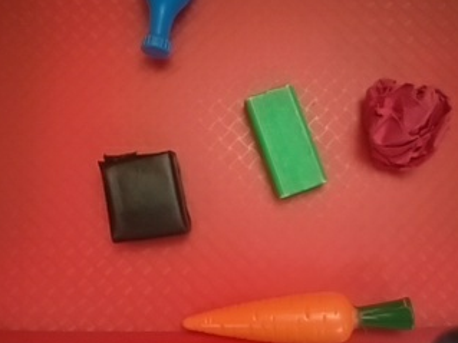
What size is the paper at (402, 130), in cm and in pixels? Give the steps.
Physical size ≈ 5.1 cm
Opposite edges: (396, 169), (410, 83)
Apparent size = √((410 − 396)² + (169 − 83)²) = 87 px
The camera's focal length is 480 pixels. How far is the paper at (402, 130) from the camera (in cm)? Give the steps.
Distance from the camera = focal length × physical size / apparent size = 480 × 5.1 / 87 = 28.1 cm
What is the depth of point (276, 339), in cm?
26.4
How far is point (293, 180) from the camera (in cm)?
28.0
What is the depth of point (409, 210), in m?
0.291
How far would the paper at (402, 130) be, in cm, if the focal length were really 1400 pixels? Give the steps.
Distance from the camera = focal length × physical size / apparent size = 1400 × 5.1 / 87 = 82.1 cm
